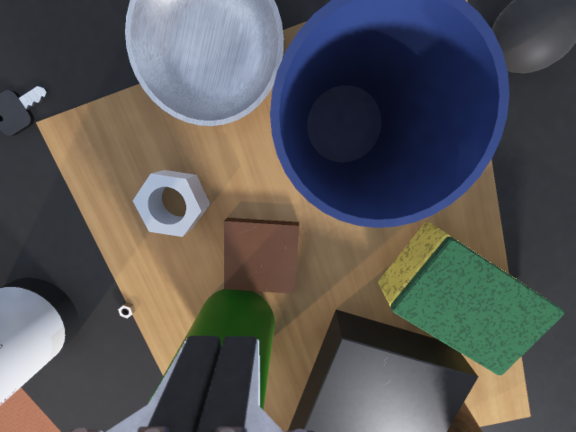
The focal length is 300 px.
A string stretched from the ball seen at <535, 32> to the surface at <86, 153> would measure 10.6in.
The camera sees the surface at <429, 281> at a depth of 7.1in.
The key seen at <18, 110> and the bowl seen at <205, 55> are 5.2in apart.
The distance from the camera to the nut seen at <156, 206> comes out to 8.1in.
